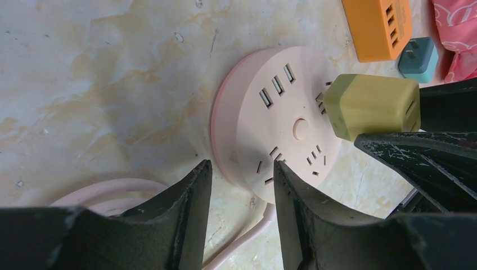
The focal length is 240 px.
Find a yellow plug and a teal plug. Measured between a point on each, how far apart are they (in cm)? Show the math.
Yellow plug: at (372, 102), depth ≈ 12.7 cm
Teal plug: at (419, 56), depth ≈ 28.2 cm
Offset in the image plane ≈ 15.9 cm
Depth offset = 28.2 − 12.7 = 15.5 cm
Distance = √(offset in the image plane² + depth offset²) = √(15.9² + 15.5²) = 22.2 cm
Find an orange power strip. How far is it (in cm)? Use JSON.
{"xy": [379, 23], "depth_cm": 20.5}
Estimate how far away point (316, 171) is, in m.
0.185
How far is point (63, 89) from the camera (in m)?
0.108
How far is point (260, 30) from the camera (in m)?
0.166
